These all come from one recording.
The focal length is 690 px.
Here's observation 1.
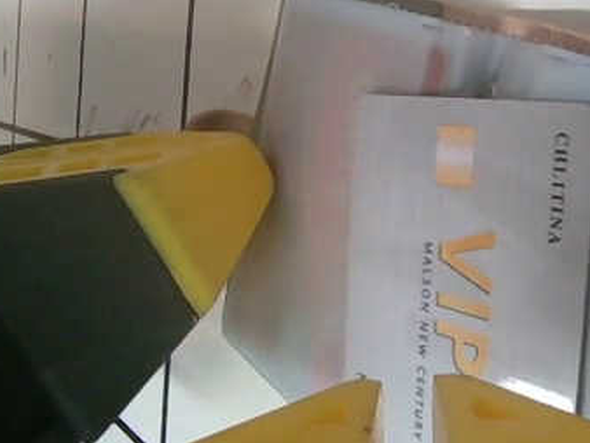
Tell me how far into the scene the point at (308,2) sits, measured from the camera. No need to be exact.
16 cm
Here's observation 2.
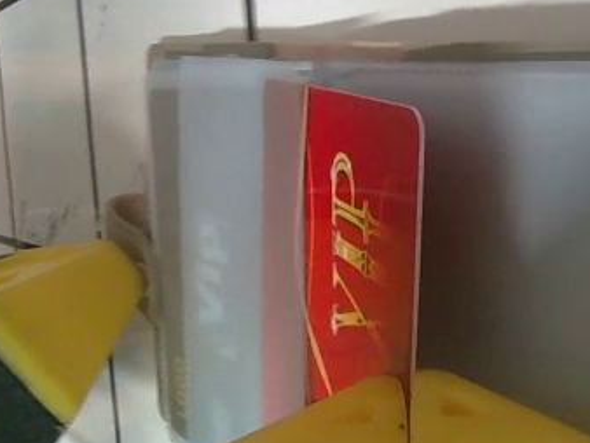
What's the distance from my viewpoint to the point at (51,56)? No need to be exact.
25 cm
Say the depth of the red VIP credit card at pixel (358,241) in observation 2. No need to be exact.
10 cm
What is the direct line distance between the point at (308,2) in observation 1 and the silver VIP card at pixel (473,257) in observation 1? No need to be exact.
7 cm
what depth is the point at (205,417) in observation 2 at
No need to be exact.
16 cm
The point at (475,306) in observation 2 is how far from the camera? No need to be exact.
9 cm
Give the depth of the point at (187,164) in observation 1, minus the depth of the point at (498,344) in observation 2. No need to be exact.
6 cm
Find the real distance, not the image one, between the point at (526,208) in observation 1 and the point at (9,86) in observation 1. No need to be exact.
36 cm
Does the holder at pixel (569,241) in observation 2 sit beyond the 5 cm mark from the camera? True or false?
true
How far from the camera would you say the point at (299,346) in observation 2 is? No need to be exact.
12 cm
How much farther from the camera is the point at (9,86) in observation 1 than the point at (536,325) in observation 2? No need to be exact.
32 cm
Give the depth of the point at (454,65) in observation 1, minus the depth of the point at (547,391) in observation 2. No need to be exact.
4 cm
